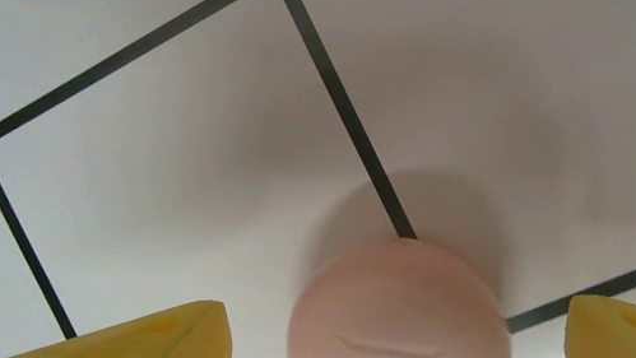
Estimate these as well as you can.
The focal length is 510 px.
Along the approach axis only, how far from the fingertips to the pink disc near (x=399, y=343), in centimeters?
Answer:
0.5 cm.
